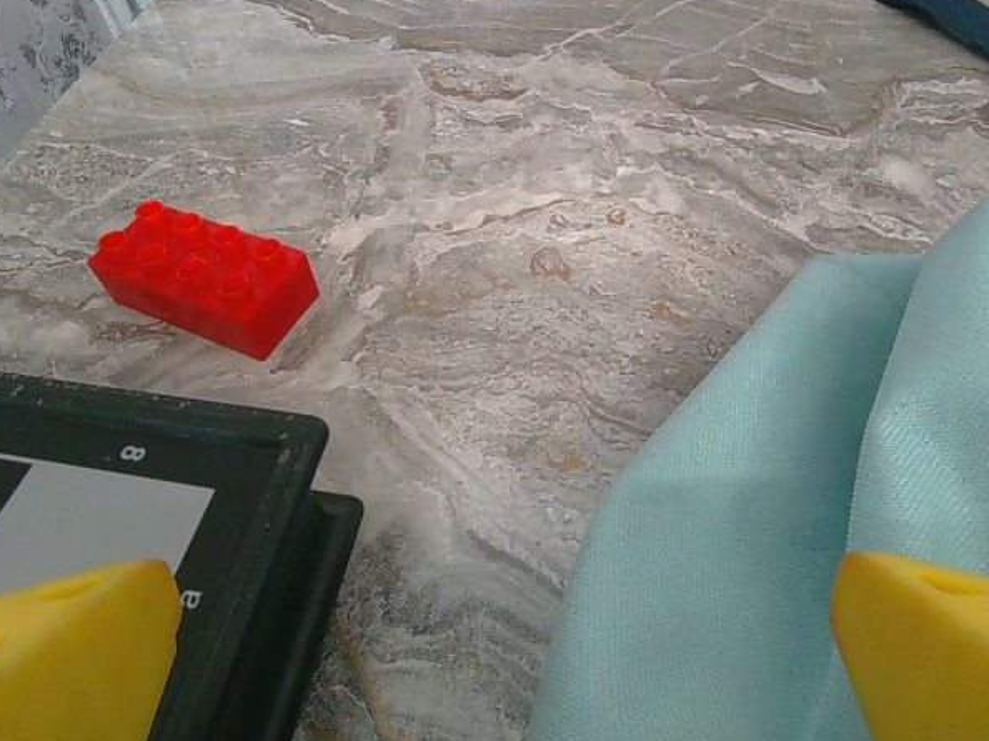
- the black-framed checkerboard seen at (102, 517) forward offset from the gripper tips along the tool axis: 1.2 in
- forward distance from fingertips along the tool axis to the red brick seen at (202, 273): 4.7 in
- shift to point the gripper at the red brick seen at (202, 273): 3.6 in left and 0.3 in up
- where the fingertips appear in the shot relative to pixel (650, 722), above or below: above
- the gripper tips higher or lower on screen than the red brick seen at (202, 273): lower
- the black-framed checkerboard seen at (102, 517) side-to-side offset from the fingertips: 3.1 in left
